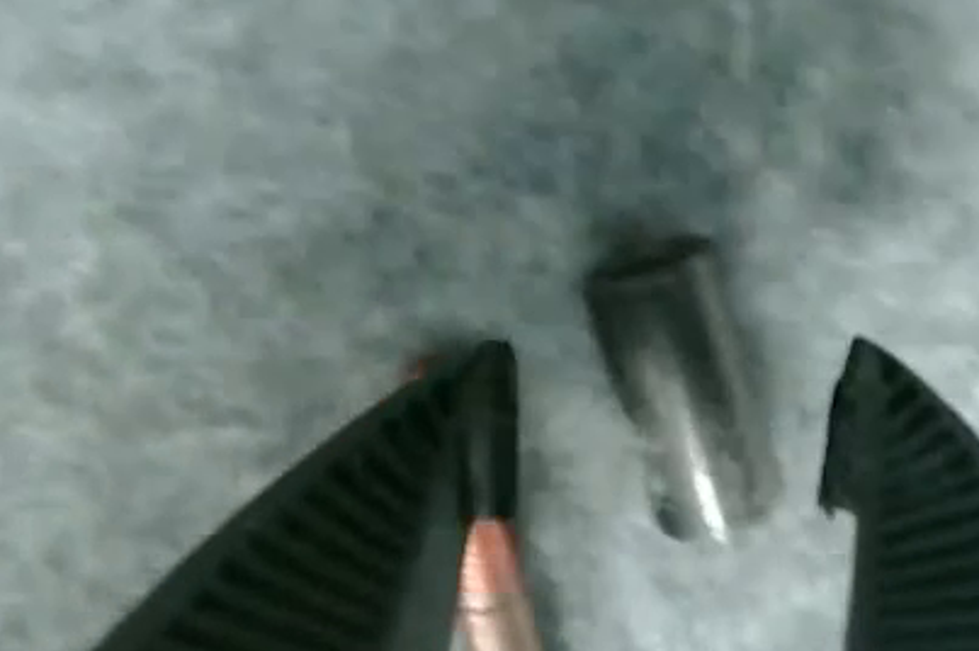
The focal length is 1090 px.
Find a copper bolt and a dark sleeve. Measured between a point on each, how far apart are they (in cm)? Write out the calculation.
Copper bolt: pixel (501, 623), depth ≈ 13.4 cm
Dark sleeve: pixel (683, 406), depth ≈ 13.4 cm
Gap in the image plane ≈ 3.4 cm
Depth gap = 13.4 − 13.4 = 0.0 cm
Distance = √(gap in the image plane² + depth gap²) = √(3.4² + 0.0²) = 3.4 cm
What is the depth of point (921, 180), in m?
0.148
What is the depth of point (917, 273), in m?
0.149
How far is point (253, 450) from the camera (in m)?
0.133
